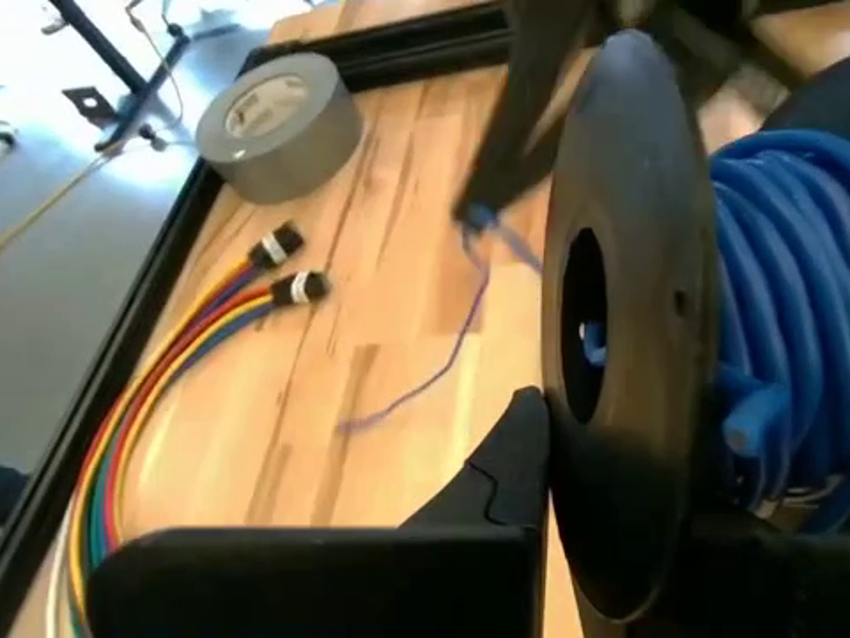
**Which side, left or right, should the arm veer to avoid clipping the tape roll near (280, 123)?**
right

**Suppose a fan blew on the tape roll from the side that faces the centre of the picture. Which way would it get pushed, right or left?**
left

